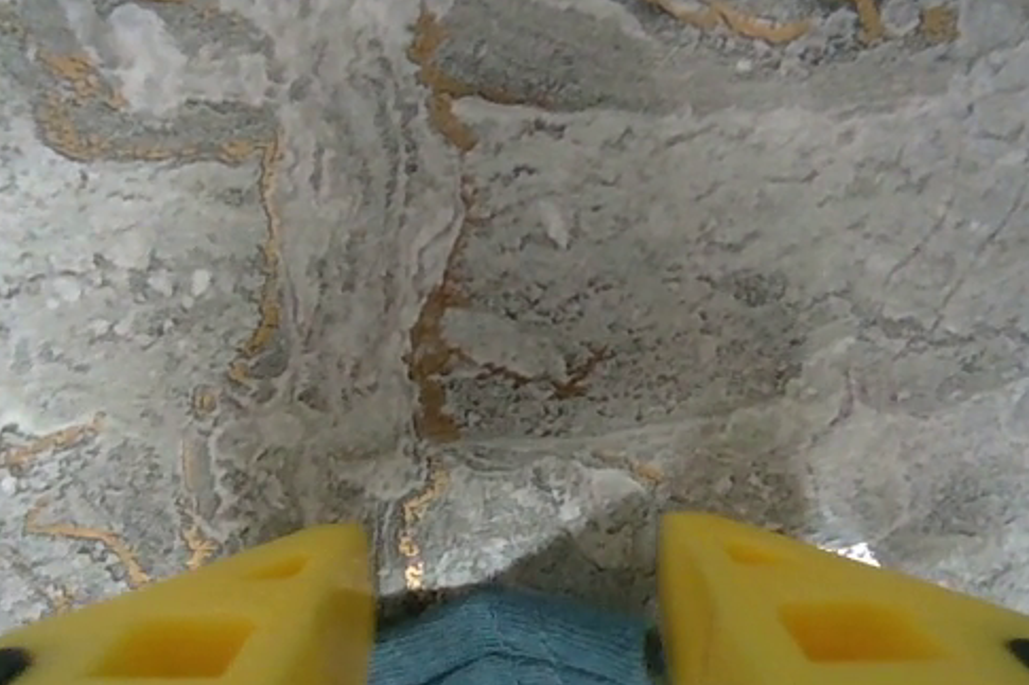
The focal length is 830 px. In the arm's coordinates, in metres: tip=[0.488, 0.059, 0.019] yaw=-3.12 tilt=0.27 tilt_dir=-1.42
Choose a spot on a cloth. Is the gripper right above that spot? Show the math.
Cloth: at (495, 673)
Where the gripper would land: (515, 552)
Gap right in the picture: about -0.002 m
Gap up in the picture: about -0.014 m
Picture right, in the arm's axes = (cos(yaw), sin(yaw)) = (cos(-3.12), sin(-3.12)) = (-1.000, -0.022)
Picture up, in the arm's axes = (-sin(yaw), cos(yaw)) = (0.022, -1.000)
Move = gap right * picture right + gap up * picture up = -0.002 * (-1.000, -0.022) + (-0.014) * (0.022, -1.000) = (0.002, 0.014) m
Target = tip + move = (0.488, 0.059) + (0.002, 0.014) = (0.490, 0.073) m
Length of the move = sqrt(0.002^2 + 0.014^2) = 0.014 m
Lined up (within 0.02 m)? 0.014 < 0.02, so yes
